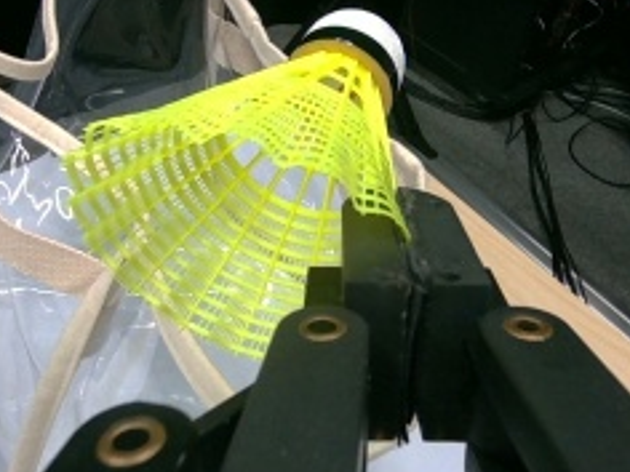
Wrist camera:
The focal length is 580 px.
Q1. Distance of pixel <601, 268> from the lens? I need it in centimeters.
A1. 131.6 cm

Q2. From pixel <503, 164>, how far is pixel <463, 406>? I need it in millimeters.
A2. 1556 mm

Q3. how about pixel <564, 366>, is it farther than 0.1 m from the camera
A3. no

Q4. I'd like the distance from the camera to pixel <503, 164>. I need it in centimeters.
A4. 153.9 cm

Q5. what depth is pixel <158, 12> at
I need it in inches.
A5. 13.4 in

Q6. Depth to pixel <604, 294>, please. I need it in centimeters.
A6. 126.2 cm

